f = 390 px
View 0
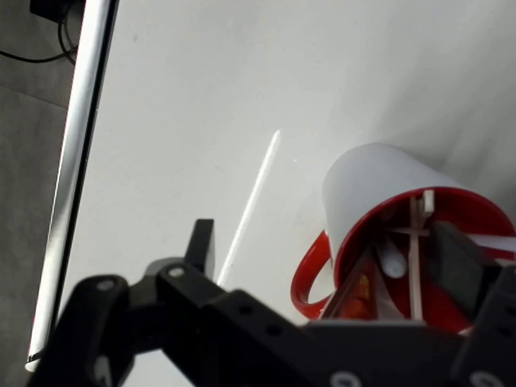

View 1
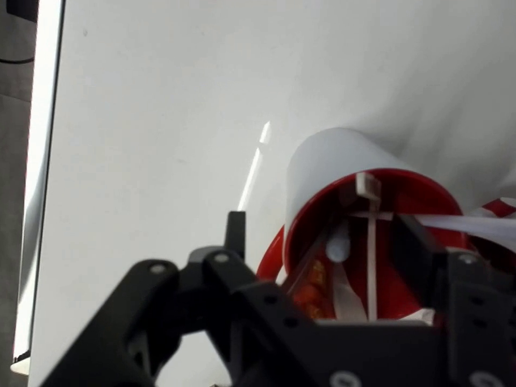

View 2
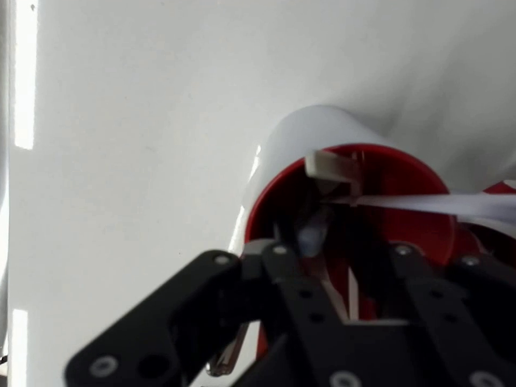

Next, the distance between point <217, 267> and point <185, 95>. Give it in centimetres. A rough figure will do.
Taking depth into account, point <217, 267> and point <185, 95> are 17 centimeters apart.
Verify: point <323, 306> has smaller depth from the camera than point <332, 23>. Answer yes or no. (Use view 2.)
yes
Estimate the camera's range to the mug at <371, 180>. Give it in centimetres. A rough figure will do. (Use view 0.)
The distance between the lens and the mug at <371, 180> is 21 centimeters.
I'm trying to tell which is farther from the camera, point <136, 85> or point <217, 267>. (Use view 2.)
Between point <136, 85> and point <217, 267>, the greater distance from the camera belongs to point <136, 85>.
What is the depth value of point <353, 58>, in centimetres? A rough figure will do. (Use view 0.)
The distance between the lens and point <353, 58> is 27 centimeters.
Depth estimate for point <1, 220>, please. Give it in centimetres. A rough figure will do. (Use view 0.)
The camera sees point <1, 220> at a depth of 141 centimeters.
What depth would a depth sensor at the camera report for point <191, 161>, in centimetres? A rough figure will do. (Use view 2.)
Point <191, 161> has a depth from the camera of 27 centimeters.
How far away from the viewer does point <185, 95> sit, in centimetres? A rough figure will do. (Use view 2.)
In camera coordinates, point <185, 95> has a depth of 26 centimeters.
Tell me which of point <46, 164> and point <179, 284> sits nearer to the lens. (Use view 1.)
Measured from the camera, the closer of point <46, 164> and point <179, 284> is point <179, 284>.
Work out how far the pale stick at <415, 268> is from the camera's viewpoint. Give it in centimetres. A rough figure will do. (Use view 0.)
The camera sees the pale stick at <415, 268> at a depth of 22 centimeters.
